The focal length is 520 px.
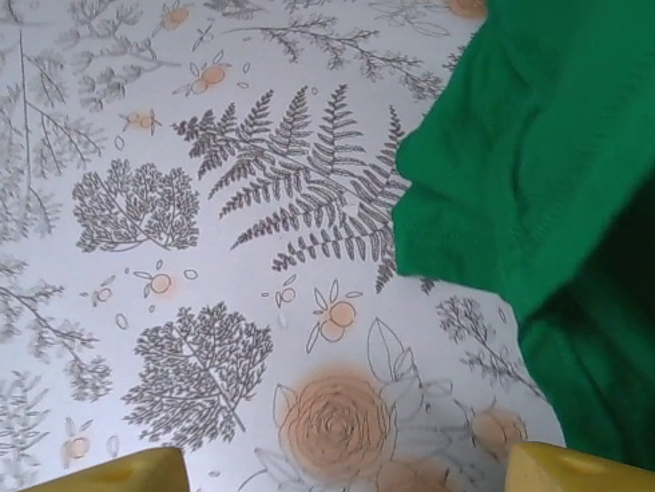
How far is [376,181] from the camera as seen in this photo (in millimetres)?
236

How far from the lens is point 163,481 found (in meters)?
0.082

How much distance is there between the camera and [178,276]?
228 millimetres

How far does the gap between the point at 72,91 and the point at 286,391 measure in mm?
212

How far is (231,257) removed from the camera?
22.9cm

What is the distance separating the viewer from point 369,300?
210 mm

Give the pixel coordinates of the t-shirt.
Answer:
(604, 151)

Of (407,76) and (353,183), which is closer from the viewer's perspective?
(353,183)

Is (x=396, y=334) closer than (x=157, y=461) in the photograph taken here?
No

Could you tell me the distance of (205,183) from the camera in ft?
0.820

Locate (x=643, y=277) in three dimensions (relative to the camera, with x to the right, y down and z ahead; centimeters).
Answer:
(11.7, 1.2, 18.8)

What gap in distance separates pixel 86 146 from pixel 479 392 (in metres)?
0.225

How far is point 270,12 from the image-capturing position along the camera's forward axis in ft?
0.989

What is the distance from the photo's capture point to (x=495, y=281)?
200 millimetres

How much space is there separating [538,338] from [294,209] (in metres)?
0.115

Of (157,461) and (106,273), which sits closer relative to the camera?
(157,461)

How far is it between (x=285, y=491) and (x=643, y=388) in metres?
0.129

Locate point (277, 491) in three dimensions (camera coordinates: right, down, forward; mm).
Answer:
(-18, 87, 180)
